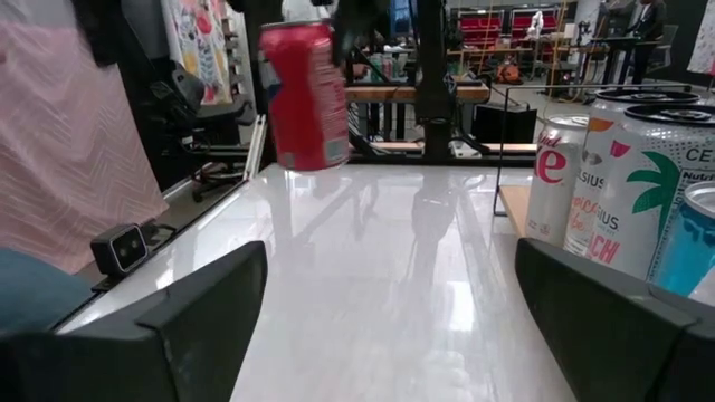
how far from the blue can at x=686, y=264 are the gripper tips right now
[centimetres] Reply in plain English.
Straight-line range from the fingertips to the blue can at x=686, y=264: 12.2 centimeters.

After going 2.8 centimeters forward, am I still short of the silver lid at x=701, y=191? True or false?
true

How far sideways must you move the gripper to be aligned with the tall white can at x=615, y=99? [centimetres] Use a full sentence.
The horizontal offset in the image from the tool tip to the tall white can at x=615, y=99 is 15.6 centimeters to the right.

Relative move from jaws to the red can at x=302, y=77? [centimetres] Use a full sentence.
My fingers reach the red can at x=302, y=77 once I move 5.1 centimeters to the left, 4.7 centimeters up and 18.6 centimeters forward.

